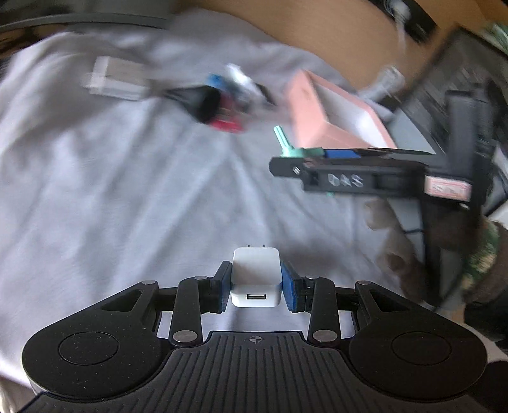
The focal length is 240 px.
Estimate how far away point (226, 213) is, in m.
0.216
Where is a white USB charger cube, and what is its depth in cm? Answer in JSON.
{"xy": [256, 276], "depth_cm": 12.5}
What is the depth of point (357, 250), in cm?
26.8
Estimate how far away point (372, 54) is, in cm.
42.9
